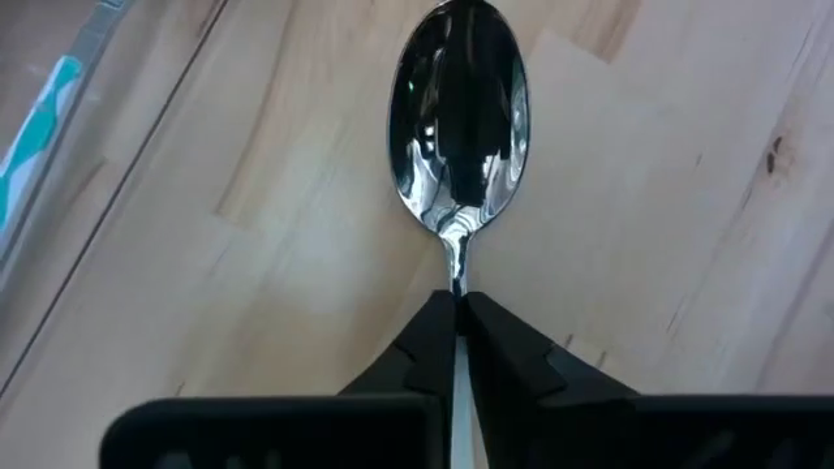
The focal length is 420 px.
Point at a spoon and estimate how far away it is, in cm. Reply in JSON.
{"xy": [459, 117], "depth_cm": 8.6}
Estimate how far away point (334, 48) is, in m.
0.085
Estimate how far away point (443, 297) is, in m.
0.089
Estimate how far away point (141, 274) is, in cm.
8.5
